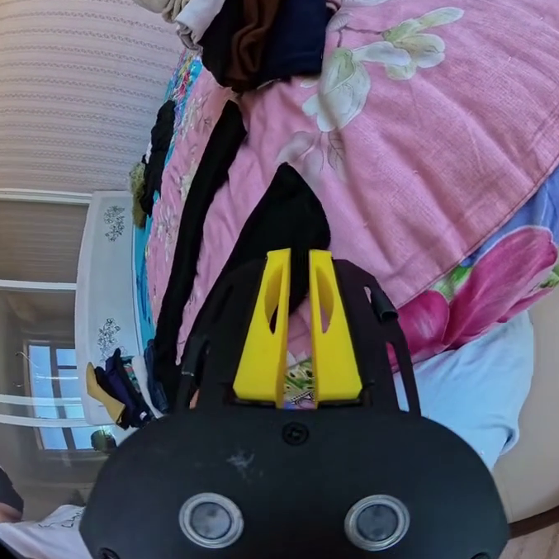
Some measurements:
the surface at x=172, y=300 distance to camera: 58.6 cm.
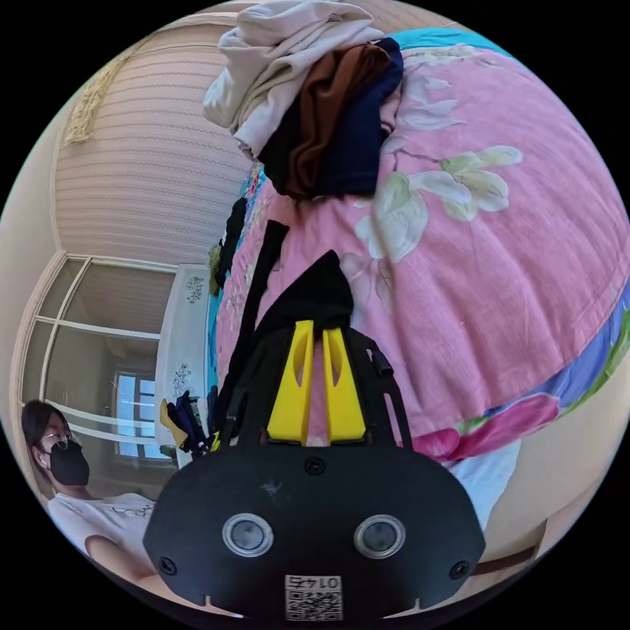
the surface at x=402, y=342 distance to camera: 13.0 cm.
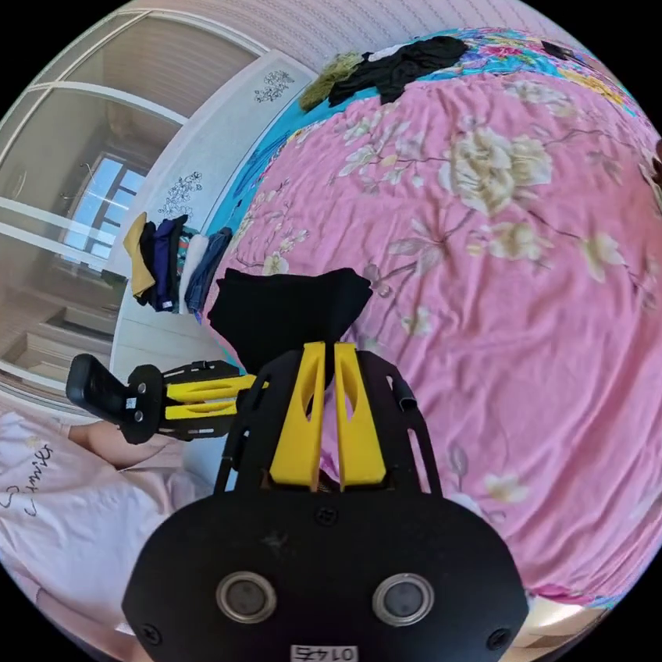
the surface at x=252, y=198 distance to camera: 86.0 cm.
